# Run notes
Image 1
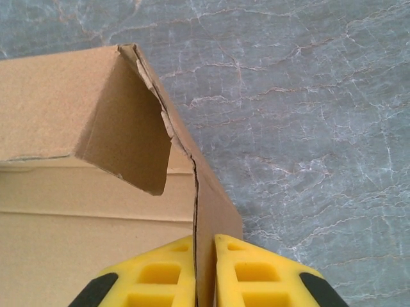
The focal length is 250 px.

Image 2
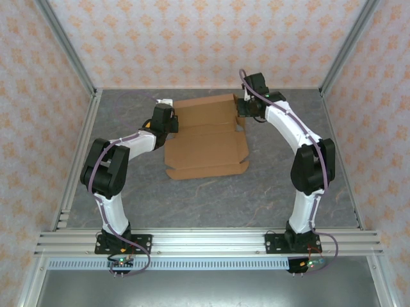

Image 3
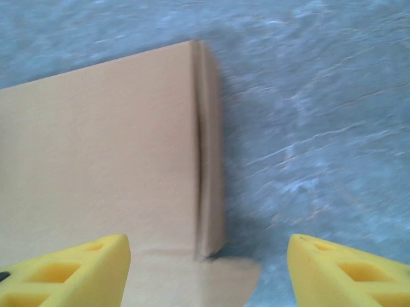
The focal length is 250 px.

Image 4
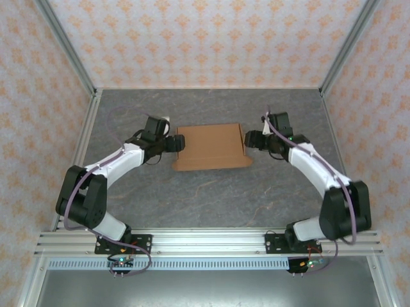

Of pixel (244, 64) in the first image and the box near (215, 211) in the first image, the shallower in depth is the box near (215, 211) in the first image.
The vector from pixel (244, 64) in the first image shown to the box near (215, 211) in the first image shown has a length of 8.8 in.
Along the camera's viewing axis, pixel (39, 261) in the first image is 10.1 in out.
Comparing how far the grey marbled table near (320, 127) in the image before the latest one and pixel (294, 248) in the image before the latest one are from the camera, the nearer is pixel (294, 248) in the image before the latest one.
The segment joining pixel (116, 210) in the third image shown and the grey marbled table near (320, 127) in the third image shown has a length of 7.0 in.
